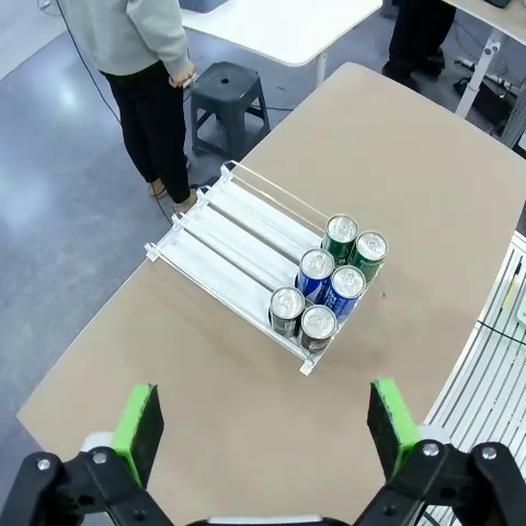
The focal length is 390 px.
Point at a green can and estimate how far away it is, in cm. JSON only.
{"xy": [341, 229], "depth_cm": 60.9}
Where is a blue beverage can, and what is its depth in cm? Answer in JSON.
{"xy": [316, 267], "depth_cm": 58.3}
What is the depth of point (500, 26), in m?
1.158
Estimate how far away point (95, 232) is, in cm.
180.3
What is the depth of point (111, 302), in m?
0.711
